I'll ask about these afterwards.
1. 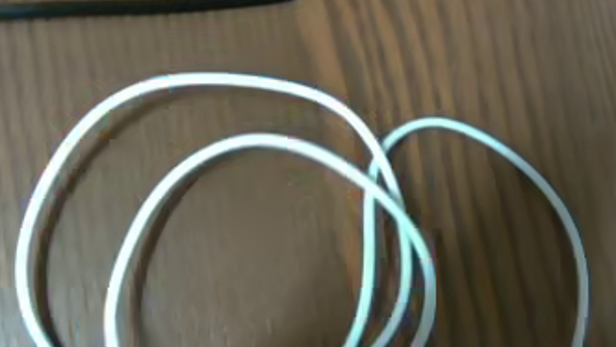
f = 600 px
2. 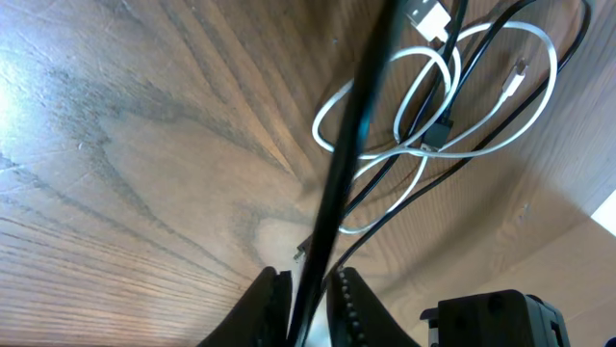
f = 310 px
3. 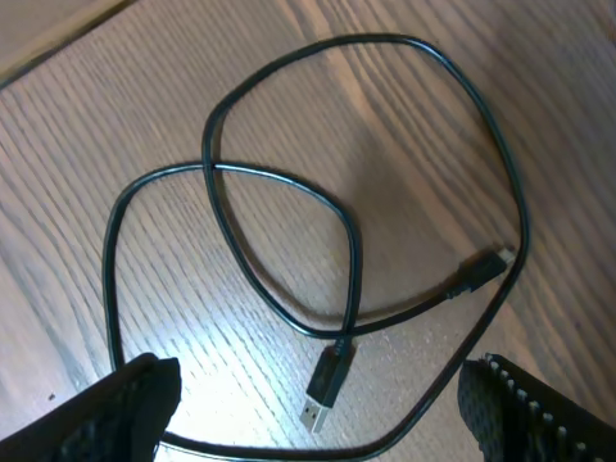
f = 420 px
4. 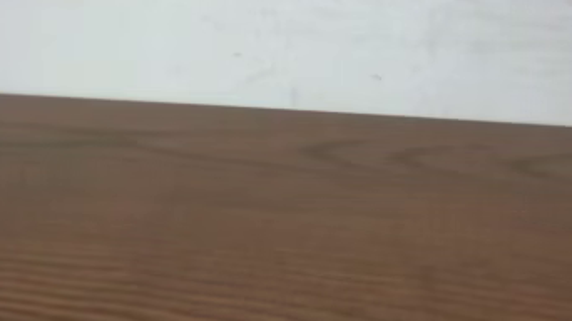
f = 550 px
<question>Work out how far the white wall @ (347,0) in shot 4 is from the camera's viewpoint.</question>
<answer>56.7 centimetres</answer>
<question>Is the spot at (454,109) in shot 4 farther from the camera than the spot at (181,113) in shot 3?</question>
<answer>Yes</answer>
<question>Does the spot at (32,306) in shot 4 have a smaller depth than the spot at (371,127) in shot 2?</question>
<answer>No</answer>
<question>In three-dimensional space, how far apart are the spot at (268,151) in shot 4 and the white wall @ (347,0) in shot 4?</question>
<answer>17.7 centimetres</answer>
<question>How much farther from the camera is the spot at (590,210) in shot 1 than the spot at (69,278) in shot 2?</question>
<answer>3.7 centimetres</answer>
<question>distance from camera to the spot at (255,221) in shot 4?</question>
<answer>42.7 centimetres</answer>
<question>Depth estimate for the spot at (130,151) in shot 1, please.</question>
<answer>17.5 centimetres</answer>
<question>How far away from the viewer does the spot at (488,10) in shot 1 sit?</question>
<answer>21.3 centimetres</answer>
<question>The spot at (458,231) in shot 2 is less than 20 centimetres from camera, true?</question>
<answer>No</answer>
